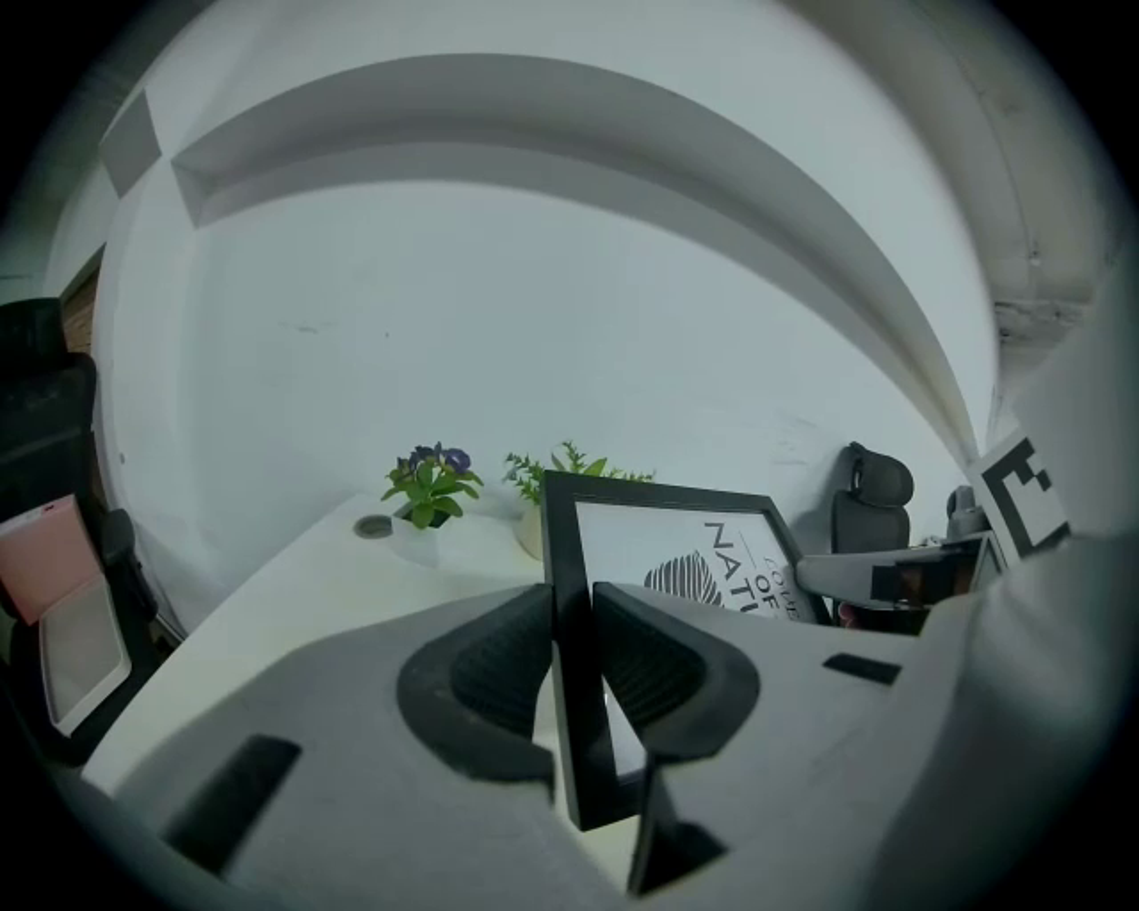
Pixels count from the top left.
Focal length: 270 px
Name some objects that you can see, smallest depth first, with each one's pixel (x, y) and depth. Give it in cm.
- green potted plant: [431, 479]; 28.7 cm
- green potted plant: [524, 472]; 38.8 cm

